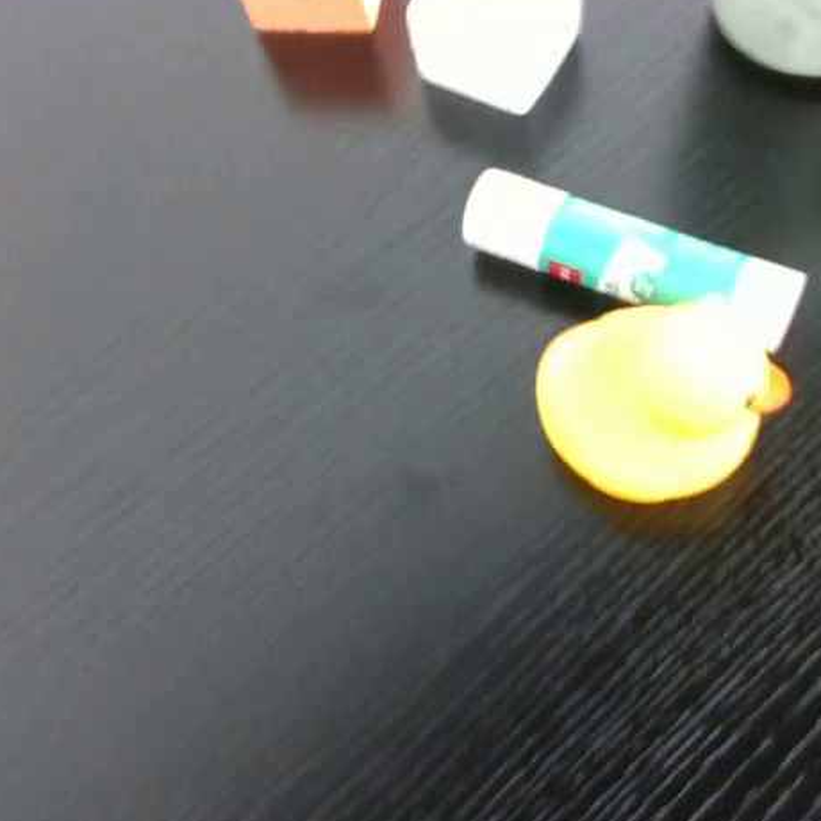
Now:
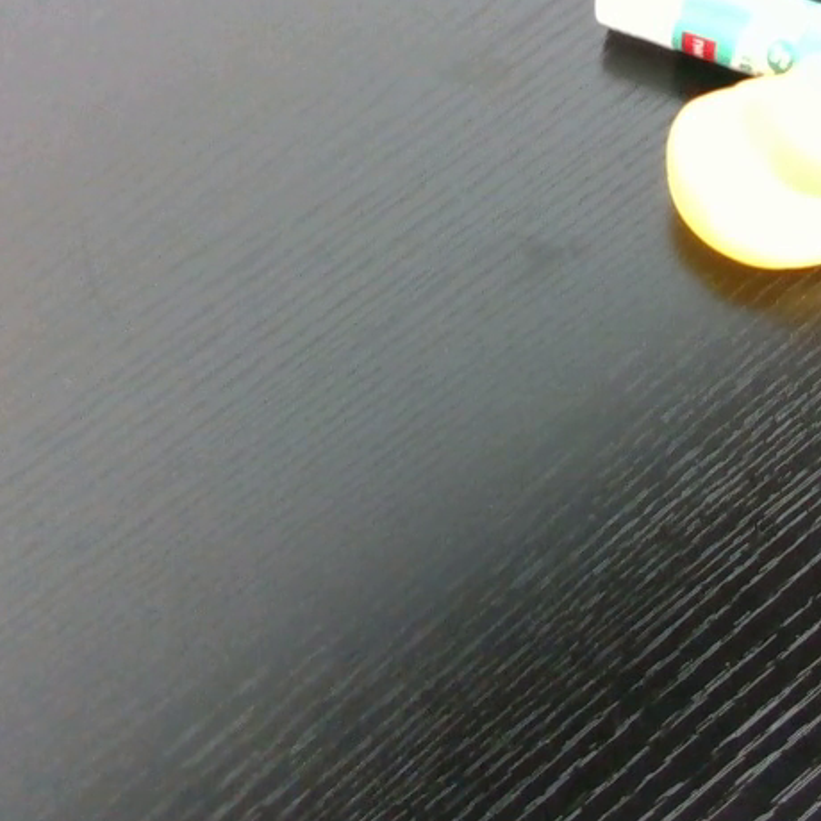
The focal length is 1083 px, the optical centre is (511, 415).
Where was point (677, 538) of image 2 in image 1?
[564, 791]
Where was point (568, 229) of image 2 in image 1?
[445, 456]
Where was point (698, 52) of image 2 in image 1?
[565, 277]
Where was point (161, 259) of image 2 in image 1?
[23, 499]
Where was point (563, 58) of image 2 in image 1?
[435, 277]
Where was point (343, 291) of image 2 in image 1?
[216, 529]
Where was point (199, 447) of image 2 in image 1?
[62, 709]
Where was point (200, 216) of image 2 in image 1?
[66, 451]
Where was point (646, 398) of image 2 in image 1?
[529, 638]
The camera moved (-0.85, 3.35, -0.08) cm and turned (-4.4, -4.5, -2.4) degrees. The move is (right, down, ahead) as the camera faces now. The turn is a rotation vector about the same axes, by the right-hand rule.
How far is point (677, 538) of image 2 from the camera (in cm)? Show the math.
Same point in image 1: (564, 791)
Lens distortion: small
With the camera's turn undone = (564, 791) rotated by (4.4, 4.5, 2.4) degrees = (634, 706)
Parallax in y = 706 - 538 = 168 px
Pixels from centre = 706 - 415 = 291 px
Depth = (focal length × move down - pixels from centre × move ahead) / parallax = (1083 × 3.35 - 291 × (-0.08)) / 168 = (3628.05 - (-23.28)) / 168 = 3651.33 / 168 = 21.7 cm
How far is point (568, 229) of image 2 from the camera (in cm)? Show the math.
Same point in image 1: (445, 456)
Lens distortion: small
With the camera's turn undone = (445, 456) rotated by (4.4, 4.5, 2.4) degrees = (530, 372)
Parallax in y = 372 - 229 = 143 px
Pixels from centre = 372 - 415 = -43 px
Depth = (focal length × move down - pixels from centre × move ahead) / parallax = (1083 × 3.35 - (-43) × (-0.08)) / 143 = (3628.05 - 3.44) / 143 = 3624.61 / 143 = 25.3 cm
